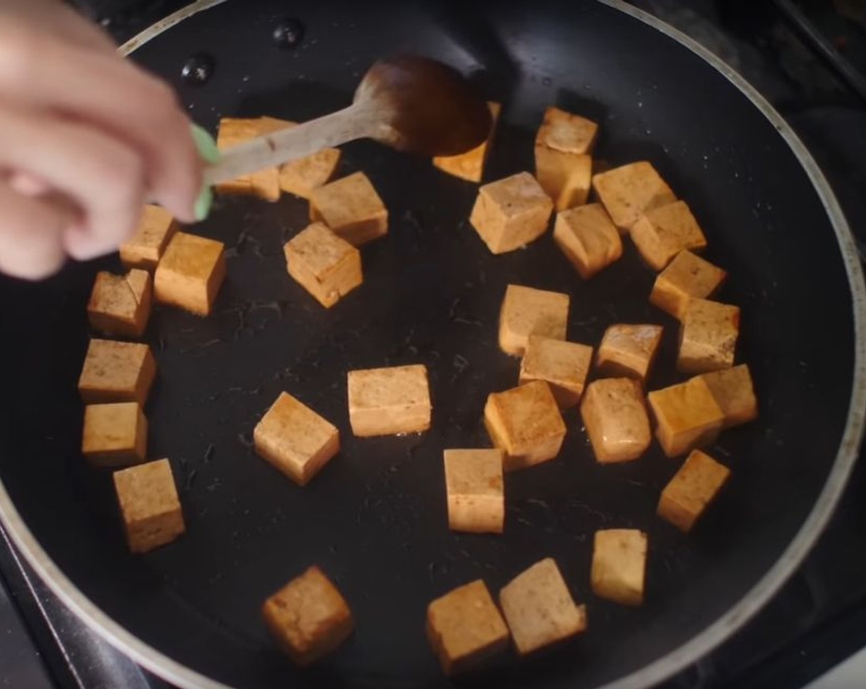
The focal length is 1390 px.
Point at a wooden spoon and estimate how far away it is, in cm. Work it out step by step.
Position in the image: (379, 115)
Edges: (204, 173), (477, 95)
Apparent size = √((477 − 204)² + (173 − 95)²) = 284 px
Actual size ≈ 10.8 cm
Distance from the camera = focal length × actual size ÷ apparent size = 1390 × 10.8 ÷ 284 = 52.9 cm
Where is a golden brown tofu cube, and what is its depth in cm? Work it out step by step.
Position in the image: (308, 617)
Edges: (302, 665), (314, 566)
Apparent size = √((314 − 302)² + (665 − 566)²) = 100 px
Actual size ≈ 3.4 cm
Distance from the camera = focal length × actual size ÷ apparent size = 1390 × 3.4 ÷ 100 = 47.3 cm
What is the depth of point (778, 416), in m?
0.52
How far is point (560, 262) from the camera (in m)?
0.56
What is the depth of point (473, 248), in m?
0.56
